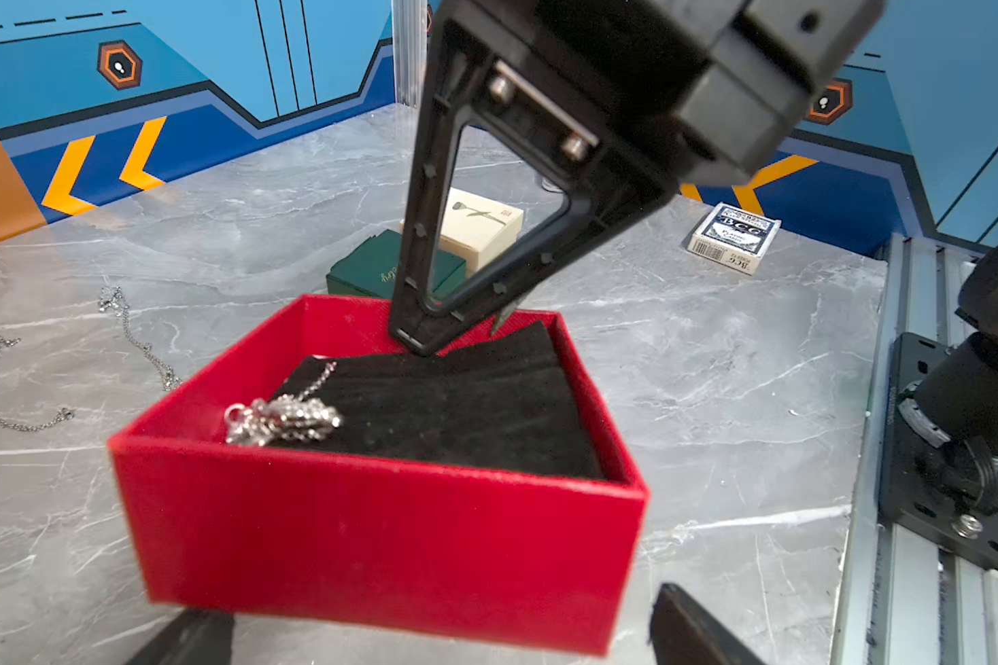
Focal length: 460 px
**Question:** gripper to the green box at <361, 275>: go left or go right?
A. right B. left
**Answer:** B

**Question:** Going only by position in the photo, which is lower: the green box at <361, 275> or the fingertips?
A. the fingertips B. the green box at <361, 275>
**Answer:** A

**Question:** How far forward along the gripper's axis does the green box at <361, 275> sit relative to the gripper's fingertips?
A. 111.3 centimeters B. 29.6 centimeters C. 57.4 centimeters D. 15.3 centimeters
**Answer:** B

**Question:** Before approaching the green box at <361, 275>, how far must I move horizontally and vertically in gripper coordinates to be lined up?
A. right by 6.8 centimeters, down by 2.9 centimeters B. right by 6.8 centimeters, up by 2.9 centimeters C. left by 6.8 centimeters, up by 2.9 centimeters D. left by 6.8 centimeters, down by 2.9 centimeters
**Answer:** D

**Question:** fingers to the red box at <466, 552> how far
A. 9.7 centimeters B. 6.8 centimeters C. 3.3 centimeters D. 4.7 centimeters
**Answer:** C

